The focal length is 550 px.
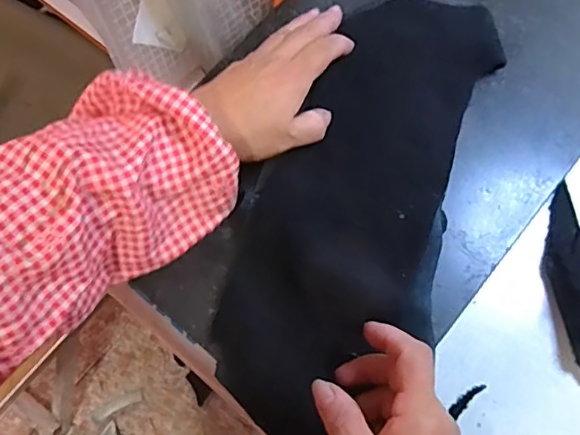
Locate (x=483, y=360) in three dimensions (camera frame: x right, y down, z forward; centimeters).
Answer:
(13.5, 10.0, 37.4)

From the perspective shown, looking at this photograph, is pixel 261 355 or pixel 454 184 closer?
pixel 261 355

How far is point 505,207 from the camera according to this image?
381 millimetres

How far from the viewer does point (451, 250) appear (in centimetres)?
37.0

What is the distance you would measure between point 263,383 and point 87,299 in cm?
12.0

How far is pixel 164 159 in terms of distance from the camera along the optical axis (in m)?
0.324

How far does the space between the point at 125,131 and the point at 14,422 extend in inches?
39.47

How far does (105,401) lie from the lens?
1.098 metres

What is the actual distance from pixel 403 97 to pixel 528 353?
201 millimetres

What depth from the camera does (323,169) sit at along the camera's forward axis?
378 mm

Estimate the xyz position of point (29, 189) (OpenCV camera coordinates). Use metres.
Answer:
(-0.134, -0.014, 0.283)

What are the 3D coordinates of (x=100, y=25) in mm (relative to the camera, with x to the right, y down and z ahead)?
(-154, -155, 454)

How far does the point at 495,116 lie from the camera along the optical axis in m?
0.402

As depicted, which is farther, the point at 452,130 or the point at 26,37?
the point at 26,37

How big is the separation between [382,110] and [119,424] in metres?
0.936

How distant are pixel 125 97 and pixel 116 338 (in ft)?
2.967

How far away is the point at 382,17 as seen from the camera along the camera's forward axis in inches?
16.61

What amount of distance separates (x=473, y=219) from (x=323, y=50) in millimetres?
156

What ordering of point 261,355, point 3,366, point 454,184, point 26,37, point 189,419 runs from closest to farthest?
point 3,366 < point 261,355 < point 454,184 < point 26,37 < point 189,419

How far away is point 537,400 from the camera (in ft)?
1.187

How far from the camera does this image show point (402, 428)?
0.270 metres

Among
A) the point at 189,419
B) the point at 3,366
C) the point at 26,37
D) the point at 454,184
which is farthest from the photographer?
the point at 189,419

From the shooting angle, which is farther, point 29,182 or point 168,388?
point 168,388
